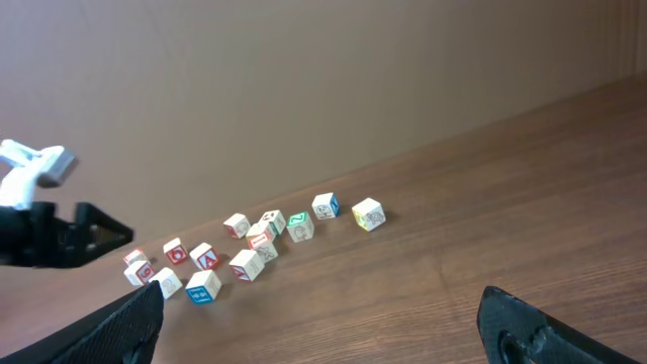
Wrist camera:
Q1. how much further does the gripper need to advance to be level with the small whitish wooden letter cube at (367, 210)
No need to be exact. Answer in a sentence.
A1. The approach-axis offset between the TCP and the small whitish wooden letter cube at (367, 210) is 32 cm.

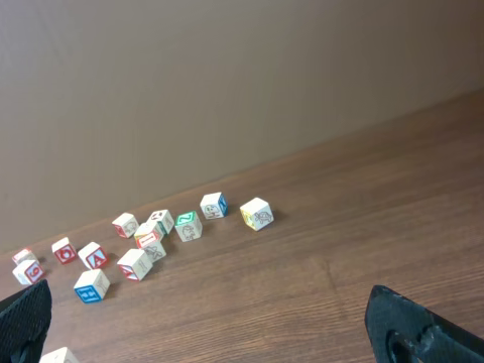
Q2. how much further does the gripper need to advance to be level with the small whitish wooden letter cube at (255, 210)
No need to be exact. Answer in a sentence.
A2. The approach-axis offset between the TCP and the small whitish wooden letter cube at (255, 210) is 32 cm.

